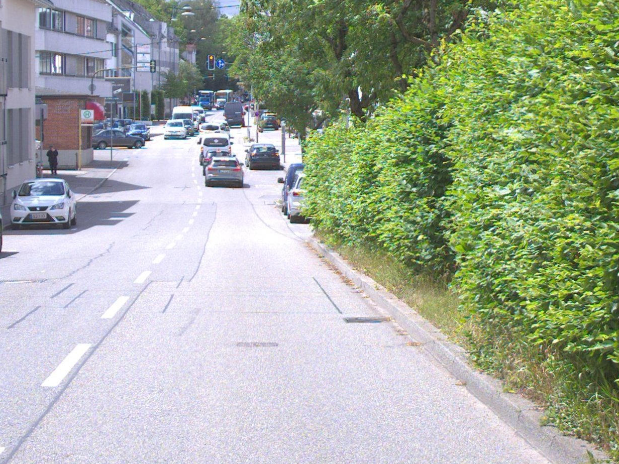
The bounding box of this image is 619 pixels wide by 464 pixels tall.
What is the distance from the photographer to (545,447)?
9825mm

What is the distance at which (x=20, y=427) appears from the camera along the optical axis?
10.5 metres

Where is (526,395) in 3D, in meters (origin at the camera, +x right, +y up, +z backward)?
(1.39, -1.04, -11.12)

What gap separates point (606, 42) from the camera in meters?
8.56

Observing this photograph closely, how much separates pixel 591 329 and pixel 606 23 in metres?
1.49

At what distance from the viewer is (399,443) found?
9951mm

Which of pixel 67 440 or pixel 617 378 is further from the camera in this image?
pixel 67 440

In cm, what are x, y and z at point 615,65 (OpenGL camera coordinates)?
(141, 76, -795)

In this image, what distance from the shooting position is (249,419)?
10.9m

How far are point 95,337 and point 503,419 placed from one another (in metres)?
6.16

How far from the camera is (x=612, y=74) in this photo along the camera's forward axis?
8341 mm

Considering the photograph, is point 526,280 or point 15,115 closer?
point 526,280

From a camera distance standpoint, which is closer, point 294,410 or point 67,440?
point 67,440

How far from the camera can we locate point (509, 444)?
996 cm

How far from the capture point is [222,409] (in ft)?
37.1

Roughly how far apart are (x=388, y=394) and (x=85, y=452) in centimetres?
312

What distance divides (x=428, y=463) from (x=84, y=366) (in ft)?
16.6

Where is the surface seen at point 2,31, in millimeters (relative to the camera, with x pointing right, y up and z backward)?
(-10413, 6758, -58147)

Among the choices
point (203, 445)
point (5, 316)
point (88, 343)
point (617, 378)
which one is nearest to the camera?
point (617, 378)

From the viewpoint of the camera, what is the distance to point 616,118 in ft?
26.8

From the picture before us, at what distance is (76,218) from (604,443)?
40281mm

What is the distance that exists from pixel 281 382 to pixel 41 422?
249 cm

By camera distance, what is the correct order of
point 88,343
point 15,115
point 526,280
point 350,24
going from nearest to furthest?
point 526,280 < point 88,343 < point 350,24 < point 15,115
